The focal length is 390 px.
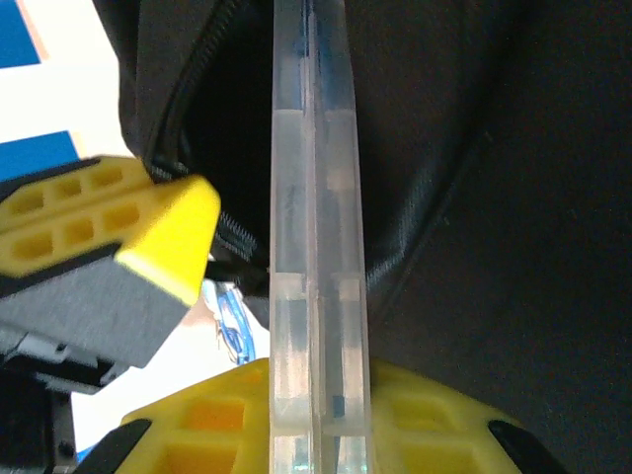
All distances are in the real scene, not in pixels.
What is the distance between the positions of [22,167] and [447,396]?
0.756 metres

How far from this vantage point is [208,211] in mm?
129

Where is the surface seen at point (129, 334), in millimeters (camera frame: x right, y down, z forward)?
(-59, 31, 123)

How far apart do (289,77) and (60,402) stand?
13.3 cm

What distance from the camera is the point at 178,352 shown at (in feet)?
2.504

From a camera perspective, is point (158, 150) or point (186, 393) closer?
point (186, 393)

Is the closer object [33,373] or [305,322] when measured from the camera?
[305,322]

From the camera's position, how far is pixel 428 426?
70 mm

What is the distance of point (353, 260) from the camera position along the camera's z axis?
72 mm

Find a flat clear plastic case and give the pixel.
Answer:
[316, 218]

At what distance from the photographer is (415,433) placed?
6.1 cm

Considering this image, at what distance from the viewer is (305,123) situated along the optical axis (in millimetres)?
79

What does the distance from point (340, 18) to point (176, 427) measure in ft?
0.289

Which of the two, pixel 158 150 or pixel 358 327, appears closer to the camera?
pixel 358 327

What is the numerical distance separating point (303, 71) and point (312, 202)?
3.0 centimetres

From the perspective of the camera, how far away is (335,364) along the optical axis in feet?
0.212

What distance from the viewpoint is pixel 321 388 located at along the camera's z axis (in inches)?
2.48

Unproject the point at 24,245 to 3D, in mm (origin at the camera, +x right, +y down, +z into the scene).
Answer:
(-83, 2, 110)
